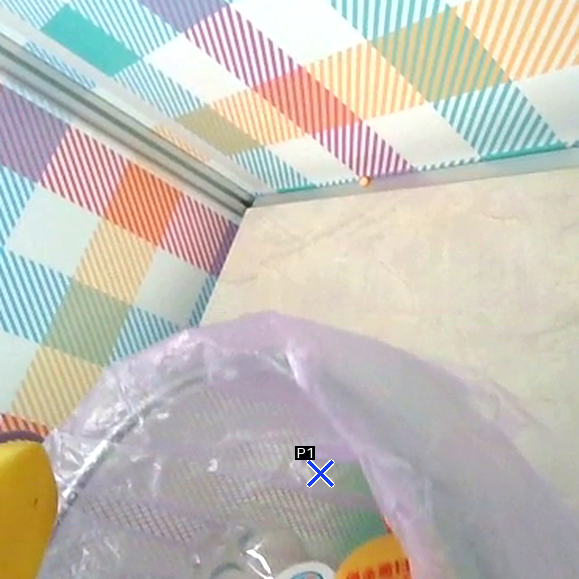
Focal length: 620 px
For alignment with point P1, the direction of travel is left.
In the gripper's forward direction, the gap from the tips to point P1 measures 13.9 cm.
